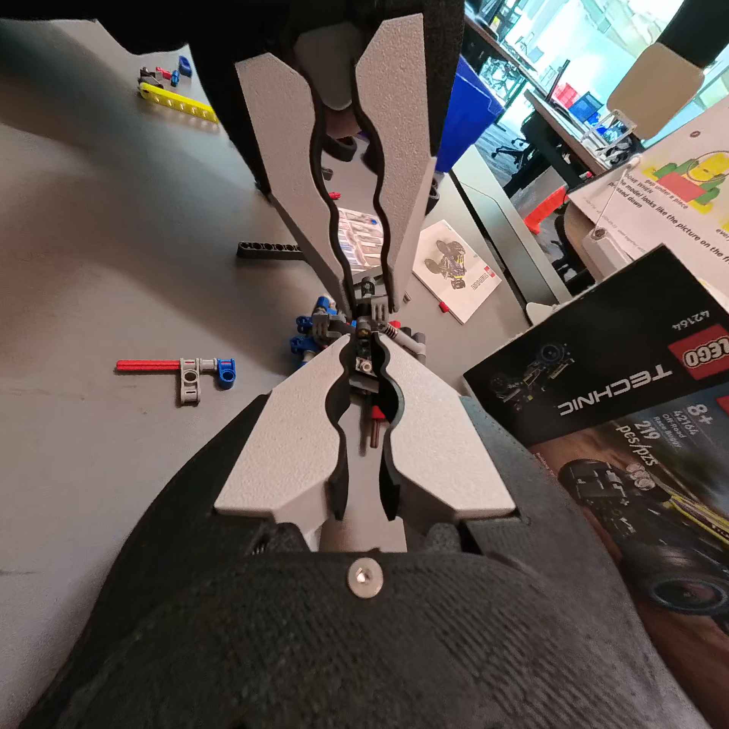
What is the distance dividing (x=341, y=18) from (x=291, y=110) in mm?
35

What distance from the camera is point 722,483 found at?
151 millimetres

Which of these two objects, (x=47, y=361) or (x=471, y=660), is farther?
(x=47, y=361)

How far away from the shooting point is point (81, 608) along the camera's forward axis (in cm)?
9.9

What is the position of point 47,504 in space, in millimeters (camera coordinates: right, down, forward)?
(-111, 49, 107)

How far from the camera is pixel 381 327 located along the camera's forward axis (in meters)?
0.15

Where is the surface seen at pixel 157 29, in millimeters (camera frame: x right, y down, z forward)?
(-114, -184, 168)

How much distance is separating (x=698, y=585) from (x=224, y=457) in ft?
0.84

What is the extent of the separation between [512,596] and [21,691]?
13.8 cm

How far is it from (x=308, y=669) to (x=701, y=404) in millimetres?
205

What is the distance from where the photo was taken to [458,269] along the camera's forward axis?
342mm

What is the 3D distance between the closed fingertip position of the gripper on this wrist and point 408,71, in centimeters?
10.1

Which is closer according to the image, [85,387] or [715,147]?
[85,387]

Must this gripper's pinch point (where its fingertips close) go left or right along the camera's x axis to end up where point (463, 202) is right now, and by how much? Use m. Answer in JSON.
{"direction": "right", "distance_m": 0.153}

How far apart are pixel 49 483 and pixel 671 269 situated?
279 mm

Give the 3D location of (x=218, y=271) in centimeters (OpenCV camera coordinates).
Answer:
(-9.1, -5.8, 19.0)

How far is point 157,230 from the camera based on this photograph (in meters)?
0.18

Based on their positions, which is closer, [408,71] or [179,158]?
[408,71]

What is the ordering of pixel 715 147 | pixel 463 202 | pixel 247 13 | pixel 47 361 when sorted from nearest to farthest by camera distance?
pixel 247 13, pixel 47 361, pixel 715 147, pixel 463 202

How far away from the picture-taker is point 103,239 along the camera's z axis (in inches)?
6.46

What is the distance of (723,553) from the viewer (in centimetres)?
15.7

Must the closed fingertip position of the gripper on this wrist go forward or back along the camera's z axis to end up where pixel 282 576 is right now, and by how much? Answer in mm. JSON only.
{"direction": "back", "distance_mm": 103}

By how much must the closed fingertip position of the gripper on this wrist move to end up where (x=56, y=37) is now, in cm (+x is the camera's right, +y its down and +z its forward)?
(-22.1, -22.1, 6.7)

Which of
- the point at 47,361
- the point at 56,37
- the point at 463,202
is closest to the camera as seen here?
the point at 47,361

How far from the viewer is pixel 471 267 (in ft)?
1.16

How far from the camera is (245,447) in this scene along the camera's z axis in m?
0.08

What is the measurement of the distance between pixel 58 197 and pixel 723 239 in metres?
0.45
